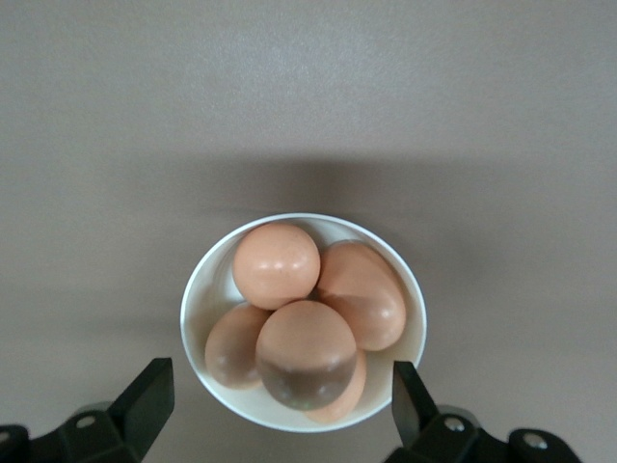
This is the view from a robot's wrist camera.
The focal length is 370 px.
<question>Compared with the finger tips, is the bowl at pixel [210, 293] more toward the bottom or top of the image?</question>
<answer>top</answer>
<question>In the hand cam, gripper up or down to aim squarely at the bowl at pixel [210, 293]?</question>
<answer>up</answer>
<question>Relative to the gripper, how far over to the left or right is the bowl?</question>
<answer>left by 0.046 m</answer>
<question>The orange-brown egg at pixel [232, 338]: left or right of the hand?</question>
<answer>left</answer>
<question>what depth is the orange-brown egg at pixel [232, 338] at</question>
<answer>0.193 m</answer>
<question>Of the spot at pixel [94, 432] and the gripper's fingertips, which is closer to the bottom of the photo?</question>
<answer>the spot at pixel [94, 432]</answer>
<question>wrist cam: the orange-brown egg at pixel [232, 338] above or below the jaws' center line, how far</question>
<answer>up by 0.002 m</answer>
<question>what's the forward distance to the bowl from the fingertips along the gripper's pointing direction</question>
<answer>0.051 m</answer>
